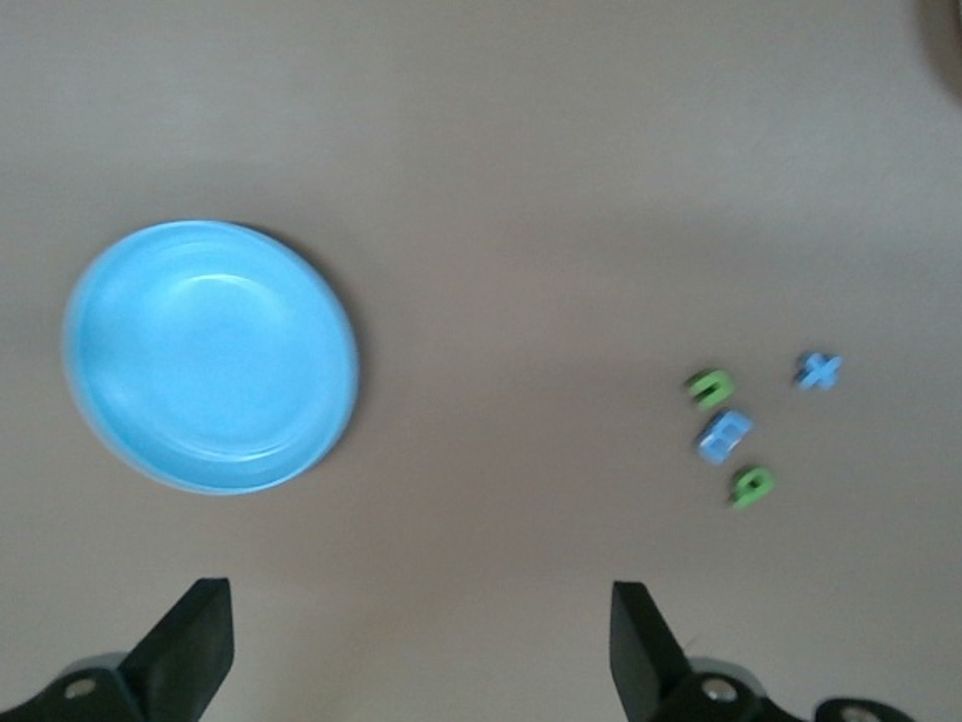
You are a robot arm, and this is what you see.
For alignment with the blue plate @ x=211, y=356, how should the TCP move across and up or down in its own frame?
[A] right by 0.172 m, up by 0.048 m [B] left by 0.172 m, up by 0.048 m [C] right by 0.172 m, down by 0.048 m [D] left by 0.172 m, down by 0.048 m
B
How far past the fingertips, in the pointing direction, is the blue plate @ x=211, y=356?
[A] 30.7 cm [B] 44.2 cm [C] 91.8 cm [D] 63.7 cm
A
